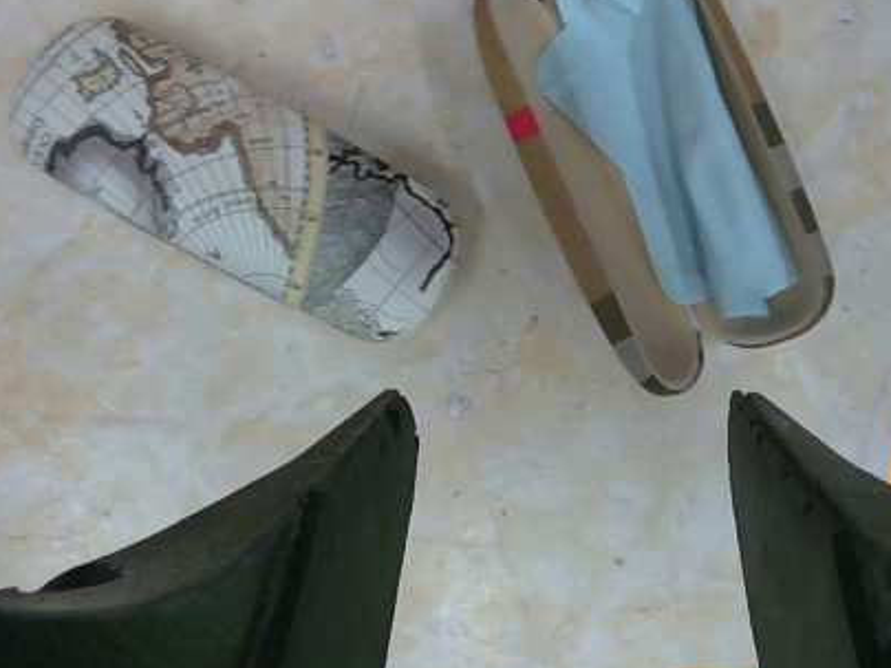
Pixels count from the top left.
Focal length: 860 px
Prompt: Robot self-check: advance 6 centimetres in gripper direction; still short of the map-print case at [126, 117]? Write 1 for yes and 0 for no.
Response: 1

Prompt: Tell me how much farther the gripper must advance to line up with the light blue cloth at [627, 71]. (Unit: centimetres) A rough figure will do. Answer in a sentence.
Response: In the gripper's forward direction, the gap from the tips to the light blue cloth at [627, 71] measures 20 centimetres.

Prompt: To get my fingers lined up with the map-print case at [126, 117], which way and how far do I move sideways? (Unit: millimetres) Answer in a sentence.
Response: Relative to the jaws, the side-to-side position of the map-print case at [126, 117] is 148 millimetres left.

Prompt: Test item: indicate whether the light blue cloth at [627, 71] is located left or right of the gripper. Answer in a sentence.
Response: In this image, the light blue cloth at [627, 71] sits on the gripper's right.

